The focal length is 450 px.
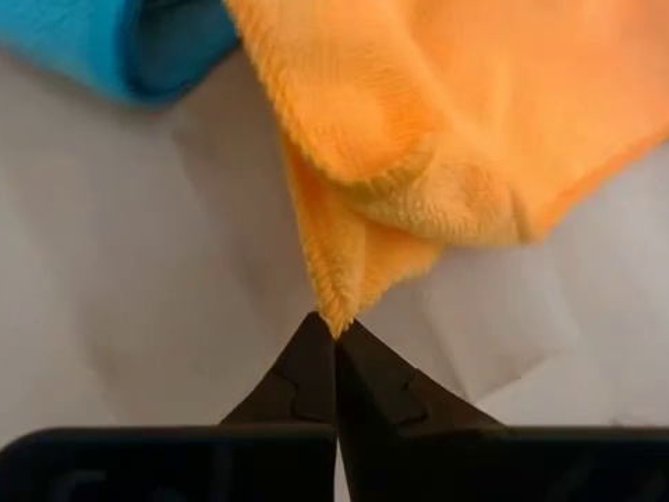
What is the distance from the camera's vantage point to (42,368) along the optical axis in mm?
110

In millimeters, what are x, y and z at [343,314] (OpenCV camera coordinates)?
(2, 14, 103)

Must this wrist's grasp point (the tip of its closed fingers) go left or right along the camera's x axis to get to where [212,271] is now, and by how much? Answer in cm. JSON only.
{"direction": "left", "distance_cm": 3.5}

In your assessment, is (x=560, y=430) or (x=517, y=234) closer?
(x=560, y=430)

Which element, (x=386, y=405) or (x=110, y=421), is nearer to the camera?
(x=386, y=405)

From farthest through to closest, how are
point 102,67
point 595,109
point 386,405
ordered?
point 595,109 > point 102,67 > point 386,405

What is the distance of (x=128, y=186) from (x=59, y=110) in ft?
0.09

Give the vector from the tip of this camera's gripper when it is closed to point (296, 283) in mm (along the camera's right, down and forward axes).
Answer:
(-12, -10, 19)

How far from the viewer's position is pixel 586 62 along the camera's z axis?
0.506 ft

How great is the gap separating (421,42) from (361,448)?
0.12 metres

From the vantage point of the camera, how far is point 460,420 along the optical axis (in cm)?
6.1

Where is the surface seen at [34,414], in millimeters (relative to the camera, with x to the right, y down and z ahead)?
(-77, 42, 109)

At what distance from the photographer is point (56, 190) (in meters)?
0.11

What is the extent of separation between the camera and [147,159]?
0.12 m

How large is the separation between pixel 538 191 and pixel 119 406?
0.13m

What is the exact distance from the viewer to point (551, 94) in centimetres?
14.9

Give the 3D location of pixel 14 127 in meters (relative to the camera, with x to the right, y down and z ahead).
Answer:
(-0.085, -0.033, 0.112)

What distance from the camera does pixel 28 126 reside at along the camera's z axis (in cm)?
11.3

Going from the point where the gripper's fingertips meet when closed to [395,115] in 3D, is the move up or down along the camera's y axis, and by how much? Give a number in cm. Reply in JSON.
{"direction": "up", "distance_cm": 5.4}

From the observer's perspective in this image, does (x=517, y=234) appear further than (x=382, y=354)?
Yes

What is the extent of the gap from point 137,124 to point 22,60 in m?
0.03

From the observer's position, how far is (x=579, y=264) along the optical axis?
0.15m

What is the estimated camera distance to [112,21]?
96 millimetres

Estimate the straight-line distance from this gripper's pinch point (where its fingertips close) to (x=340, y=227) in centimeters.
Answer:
2.5

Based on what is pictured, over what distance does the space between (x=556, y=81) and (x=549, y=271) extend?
0.199 ft

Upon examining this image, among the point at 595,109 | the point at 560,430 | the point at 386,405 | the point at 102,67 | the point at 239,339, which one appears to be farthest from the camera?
the point at 595,109

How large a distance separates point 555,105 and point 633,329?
78mm
